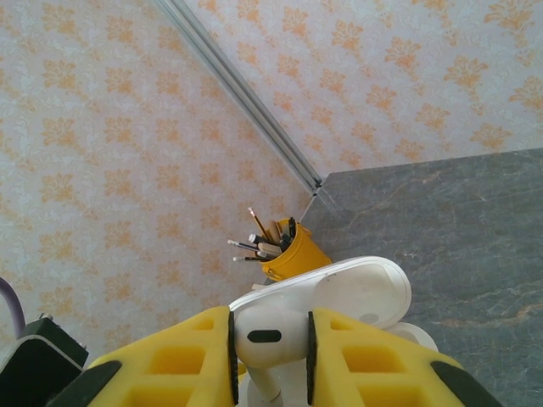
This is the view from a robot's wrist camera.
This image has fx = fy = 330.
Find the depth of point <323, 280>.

4.0 inches

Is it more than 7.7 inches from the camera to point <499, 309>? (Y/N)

Y

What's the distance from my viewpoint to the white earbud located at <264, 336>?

3.2 inches

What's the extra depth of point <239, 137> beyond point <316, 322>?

27.1 inches

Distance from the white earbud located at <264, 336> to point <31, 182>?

23.0 inches

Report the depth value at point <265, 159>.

32.0 inches

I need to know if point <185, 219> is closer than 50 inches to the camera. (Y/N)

Y

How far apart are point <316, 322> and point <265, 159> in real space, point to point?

29.3 inches

